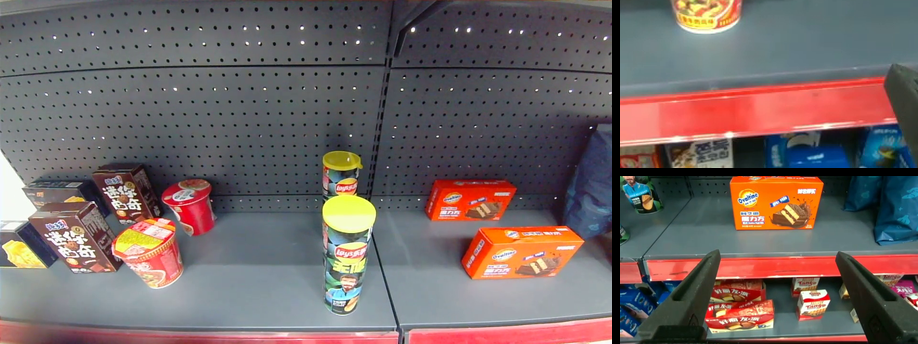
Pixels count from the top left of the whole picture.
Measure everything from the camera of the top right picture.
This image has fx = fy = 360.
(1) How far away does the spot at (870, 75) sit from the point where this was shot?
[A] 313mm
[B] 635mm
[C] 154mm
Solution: [A] 313mm
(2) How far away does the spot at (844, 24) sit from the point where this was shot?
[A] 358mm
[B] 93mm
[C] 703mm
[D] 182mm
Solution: [A] 358mm
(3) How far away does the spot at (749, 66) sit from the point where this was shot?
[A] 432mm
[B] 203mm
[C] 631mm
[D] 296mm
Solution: [D] 296mm
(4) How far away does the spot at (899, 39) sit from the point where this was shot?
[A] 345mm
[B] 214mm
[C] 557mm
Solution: [A] 345mm
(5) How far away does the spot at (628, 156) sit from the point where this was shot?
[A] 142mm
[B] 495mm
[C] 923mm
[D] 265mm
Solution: [B] 495mm
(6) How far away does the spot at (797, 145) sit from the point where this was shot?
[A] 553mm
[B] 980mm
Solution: [A] 553mm
